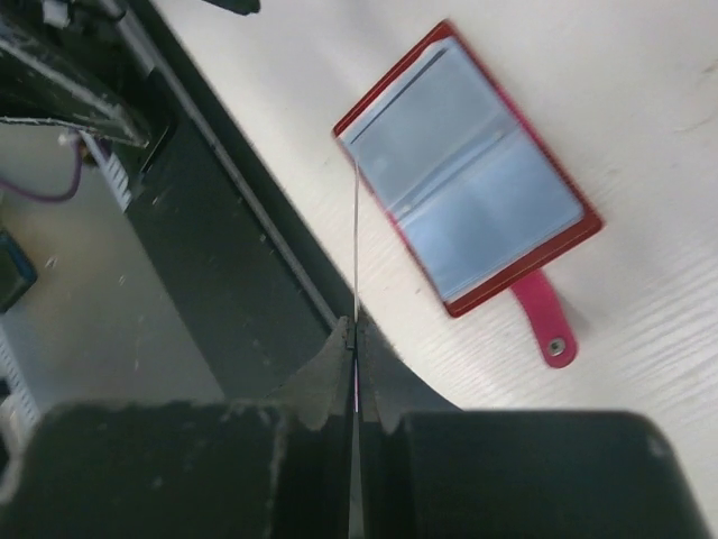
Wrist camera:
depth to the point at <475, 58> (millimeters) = 259
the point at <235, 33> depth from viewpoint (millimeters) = 354
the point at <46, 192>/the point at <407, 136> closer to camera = point at <407, 136>
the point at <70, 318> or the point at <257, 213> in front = point at <257, 213>
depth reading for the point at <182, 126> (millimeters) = 389
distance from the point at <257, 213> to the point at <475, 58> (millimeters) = 200
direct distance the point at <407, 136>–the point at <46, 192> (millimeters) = 471
